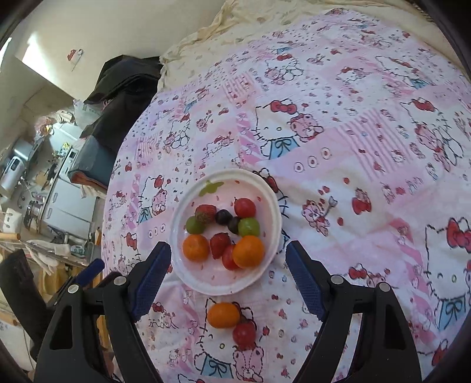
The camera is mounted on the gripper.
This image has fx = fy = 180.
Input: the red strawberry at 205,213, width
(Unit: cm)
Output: 3.2 centimetres
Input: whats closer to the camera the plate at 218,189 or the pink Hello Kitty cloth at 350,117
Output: The pink Hello Kitty cloth
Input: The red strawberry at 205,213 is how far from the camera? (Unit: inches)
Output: 10.9 inches
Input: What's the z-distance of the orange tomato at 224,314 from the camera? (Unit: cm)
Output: 19.4 centimetres
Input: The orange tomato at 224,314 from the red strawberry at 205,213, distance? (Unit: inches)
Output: 5.9 inches
